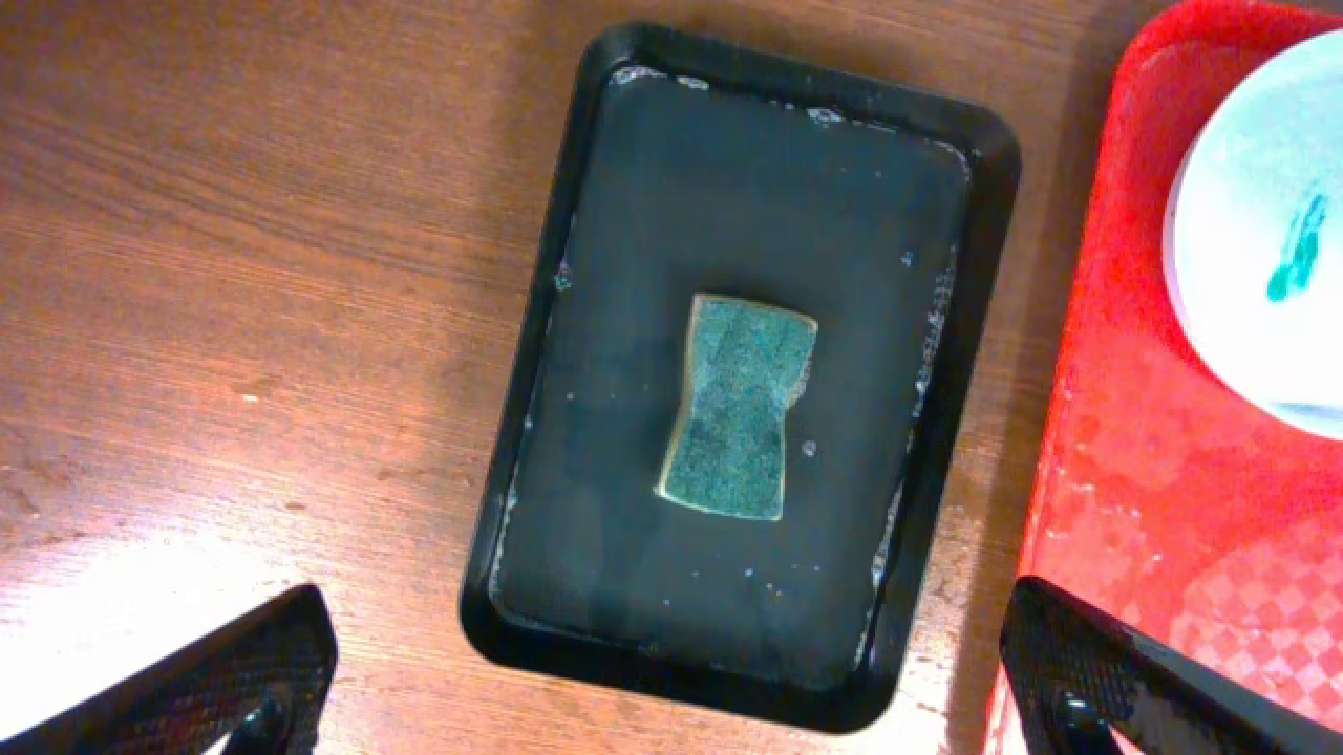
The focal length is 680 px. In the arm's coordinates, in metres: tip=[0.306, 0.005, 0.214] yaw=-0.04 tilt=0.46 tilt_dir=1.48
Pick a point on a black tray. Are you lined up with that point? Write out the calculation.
Black tray: pixel (611, 422)
Where the gripper would land: (657, 451)
Gap right in the picture ≈ -0.022 m
Gap up in the picture ≈ 0.012 m
Picture right, in the arm's axes = (cos(yaw), sin(yaw)) = (cos(-0.04), sin(-0.04)) = (0.999, -0.040)
Picture up, in the arm's axes = (-sin(yaw), cos(yaw)) = (0.040, 0.999)
Move = gap right × picture right + gap up × picture up = -0.022 × (0.999, -0.040) + 0.012 × (0.040, 0.999) = (-0.021, 0.013) m
New position = tip + move = (0.306, 0.005) + (-0.021, 0.013) = (0.285, 0.018) m
Length of the move = √((-0.021)² + 0.013²) = 0.025 m
Lined up (within 0.02 m)? 0.025 ≥ 0.02, so no
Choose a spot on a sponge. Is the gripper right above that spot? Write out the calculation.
Sponge: pixel (739, 405)
Where the gripper would land: (657, 451)
Gap right in the picture ≈ 0.036 m
Gap up in the picture ≈ 0.021 m
Picture right, in the arm's axes = (cos(yaw), sin(yaw)) = (cos(-0.04), sin(-0.04)) = (0.999, -0.040)
Picture up, in the arm's axes = (-sin(yaw), cos(yaw)) = (0.040, 0.999)
Move = gap right × picture right + gap up × picture up = 0.036 × (0.999, -0.040) + 0.021 × (0.040, 0.999) = (0.037, 0.020) m
New position = tip + move = (0.306, 0.005) + (0.037, 0.020) = (0.343, 0.025) m
Length of the move = √(0.037² + 0.020²) = 0.042 m
Lined up (within 0.02 m)? 0.042 ≥ 0.02, so no
